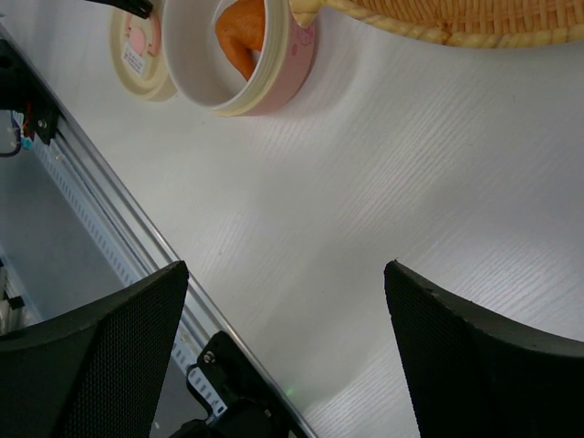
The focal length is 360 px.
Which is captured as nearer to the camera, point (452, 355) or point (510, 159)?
point (452, 355)

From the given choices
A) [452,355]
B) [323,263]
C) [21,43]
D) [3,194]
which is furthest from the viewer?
[3,194]

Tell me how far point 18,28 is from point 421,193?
666 millimetres

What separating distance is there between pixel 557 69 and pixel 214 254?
1.045 ft

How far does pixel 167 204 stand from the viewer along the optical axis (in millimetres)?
416

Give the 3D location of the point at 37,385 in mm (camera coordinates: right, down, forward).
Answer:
(-45, 29, 62)

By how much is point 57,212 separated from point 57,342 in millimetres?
633

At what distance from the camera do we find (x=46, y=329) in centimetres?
7.9

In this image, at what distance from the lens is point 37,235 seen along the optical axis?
667 millimetres

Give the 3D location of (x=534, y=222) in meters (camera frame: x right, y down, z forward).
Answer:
(0.142, 0.000, 0.208)

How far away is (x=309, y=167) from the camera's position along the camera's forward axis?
0.956 feet

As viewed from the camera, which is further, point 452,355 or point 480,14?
point 480,14

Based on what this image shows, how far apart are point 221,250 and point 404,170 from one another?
21.0 centimetres

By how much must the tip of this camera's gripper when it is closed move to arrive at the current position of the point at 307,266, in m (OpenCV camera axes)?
(0.018, 0.019, 0.164)

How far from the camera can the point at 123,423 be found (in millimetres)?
94

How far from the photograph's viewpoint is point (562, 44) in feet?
0.607

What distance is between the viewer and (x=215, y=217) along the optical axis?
0.371 meters

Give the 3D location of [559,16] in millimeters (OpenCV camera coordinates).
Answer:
(129, -99, 170)

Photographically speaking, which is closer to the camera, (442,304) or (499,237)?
(442,304)

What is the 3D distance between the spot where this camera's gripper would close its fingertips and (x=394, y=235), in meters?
0.137

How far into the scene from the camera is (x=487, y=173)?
0.217m

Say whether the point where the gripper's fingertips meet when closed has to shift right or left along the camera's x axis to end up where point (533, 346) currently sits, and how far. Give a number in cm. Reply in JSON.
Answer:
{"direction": "right", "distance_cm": 5.0}

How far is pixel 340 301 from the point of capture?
0.300m

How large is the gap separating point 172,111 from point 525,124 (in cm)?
31.9

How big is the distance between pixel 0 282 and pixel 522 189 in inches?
41.42

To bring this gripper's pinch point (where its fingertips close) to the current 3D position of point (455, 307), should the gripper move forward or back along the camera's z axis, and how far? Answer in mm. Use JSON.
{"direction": "back", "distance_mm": 52}

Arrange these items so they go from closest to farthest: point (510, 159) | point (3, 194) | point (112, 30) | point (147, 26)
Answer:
point (510, 159)
point (147, 26)
point (112, 30)
point (3, 194)
